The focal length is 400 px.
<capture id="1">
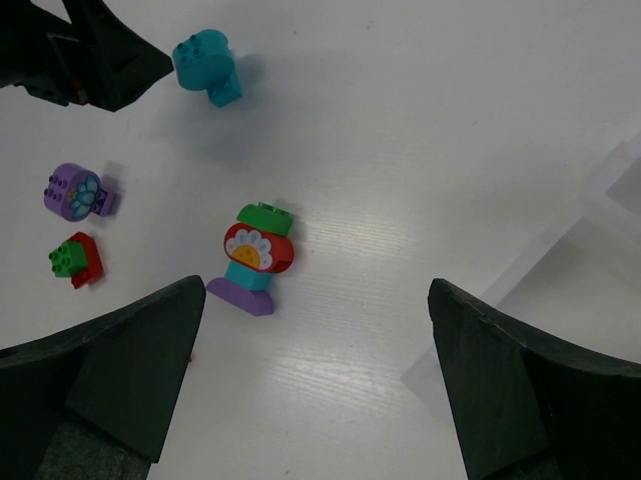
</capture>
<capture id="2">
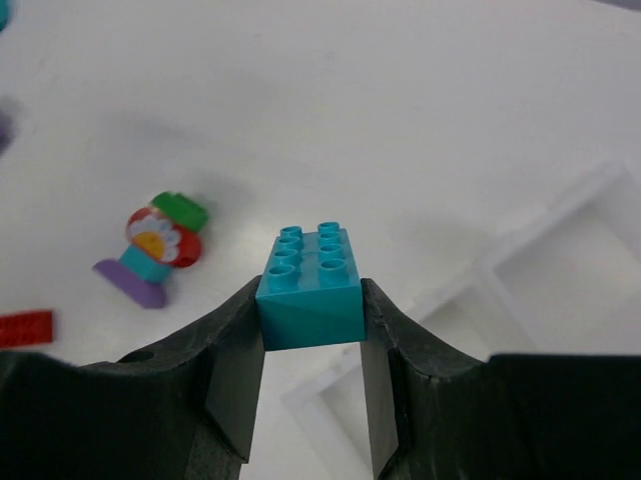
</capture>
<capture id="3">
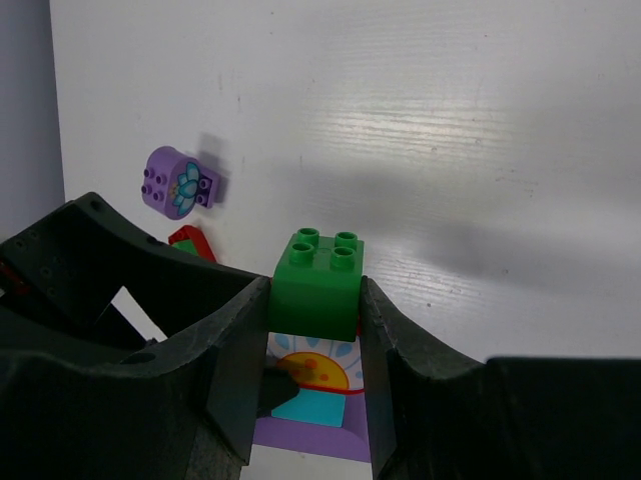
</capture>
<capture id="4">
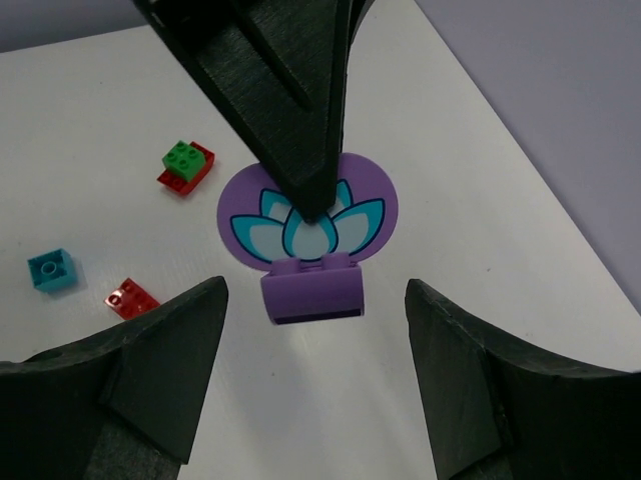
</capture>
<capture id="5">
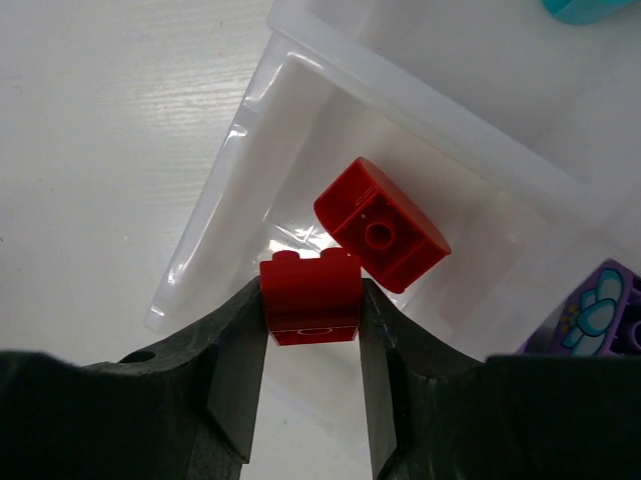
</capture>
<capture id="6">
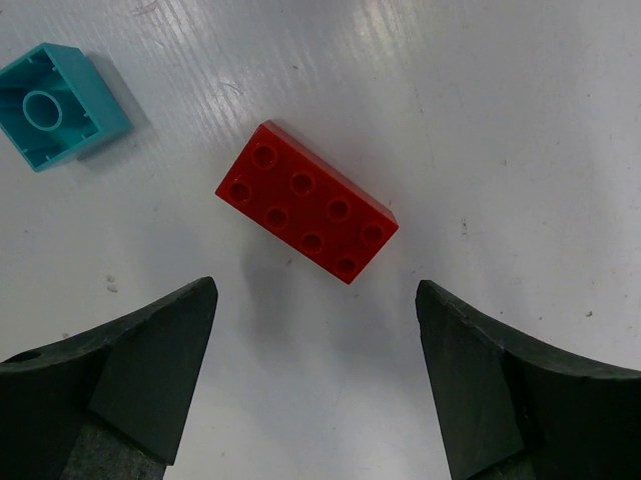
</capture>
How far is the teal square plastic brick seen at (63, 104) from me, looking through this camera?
5.1 inches.
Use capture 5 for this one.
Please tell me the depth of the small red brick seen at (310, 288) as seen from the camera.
5.0 inches.
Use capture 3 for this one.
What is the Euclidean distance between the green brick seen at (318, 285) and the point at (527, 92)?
8.2 inches.
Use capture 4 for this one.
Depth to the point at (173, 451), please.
4.0 inches.
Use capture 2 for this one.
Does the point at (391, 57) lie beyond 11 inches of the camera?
Yes.
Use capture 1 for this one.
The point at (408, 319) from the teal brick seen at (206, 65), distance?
12.2 inches.
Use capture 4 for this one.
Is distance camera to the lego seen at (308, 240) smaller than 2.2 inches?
No.
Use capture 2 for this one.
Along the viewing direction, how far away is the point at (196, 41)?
16.3 inches.
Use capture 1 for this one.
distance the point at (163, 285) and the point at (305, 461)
9.3 inches.
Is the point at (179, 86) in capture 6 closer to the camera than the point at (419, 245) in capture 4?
Yes.
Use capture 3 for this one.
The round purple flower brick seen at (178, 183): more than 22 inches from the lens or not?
No.
